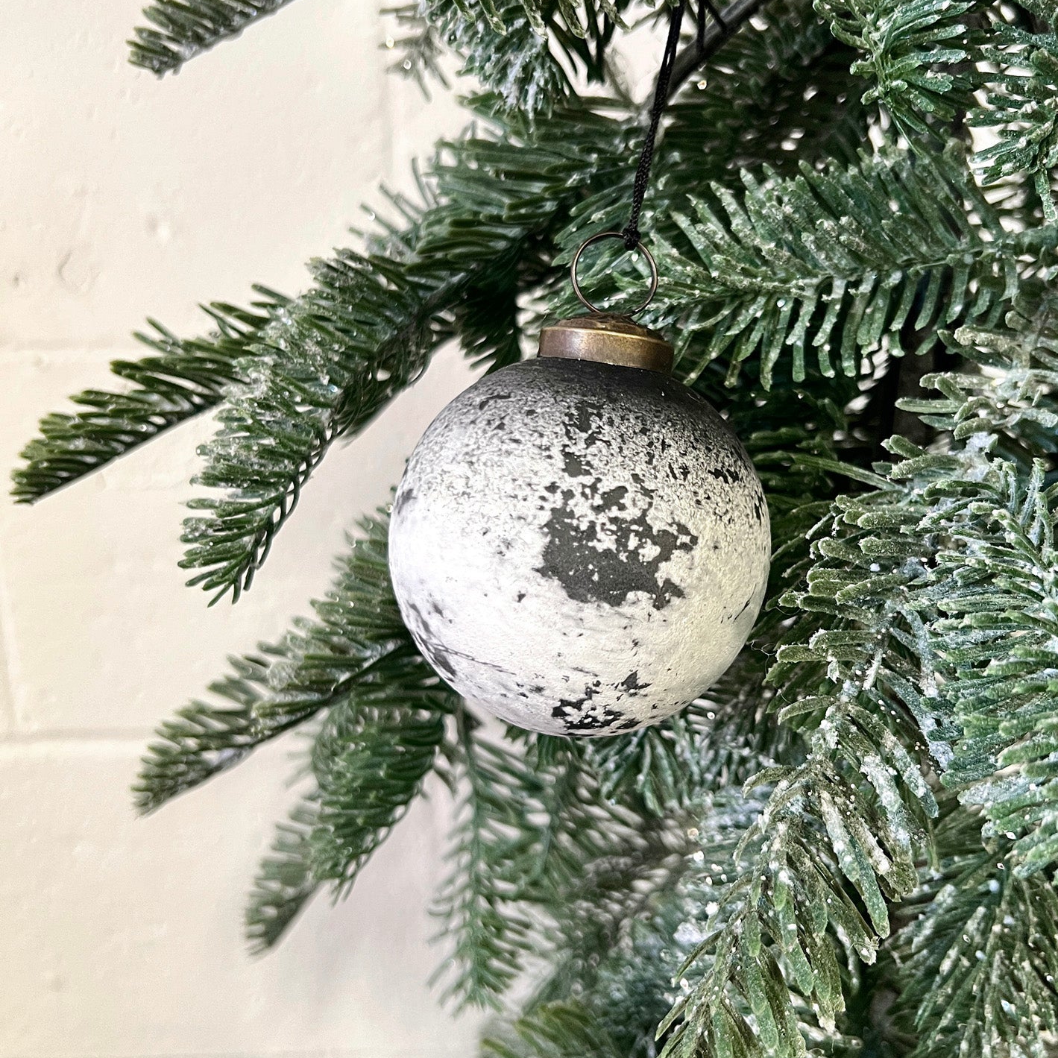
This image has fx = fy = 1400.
the metal hanging ring located at <635, 246> how wide

0.019 m

How long is the brass ornament cap located at <608, 342>?

0.028 m

How wide is the ornament located at <582, 538> where the fingers would close on it?

0.075 m

Measure the width of the artificial pine branch located at <841, 265> from the image.

0.043 m

Calculate the distance from the artificial pine branch located at <841, 265> to the ornament located at <582, 538>.

0.080 m

Find the distance between the metal hanging ring located at <635, 246> and the camera.

0.304 m

